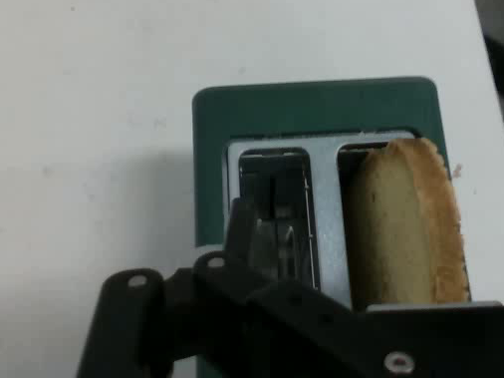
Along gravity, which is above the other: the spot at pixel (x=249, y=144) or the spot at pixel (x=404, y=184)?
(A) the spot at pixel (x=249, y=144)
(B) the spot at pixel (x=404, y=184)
(B)

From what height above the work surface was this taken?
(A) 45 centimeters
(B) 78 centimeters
(A)

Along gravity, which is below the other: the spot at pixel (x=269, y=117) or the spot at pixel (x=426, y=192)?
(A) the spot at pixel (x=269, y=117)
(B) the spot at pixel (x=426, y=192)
(A)

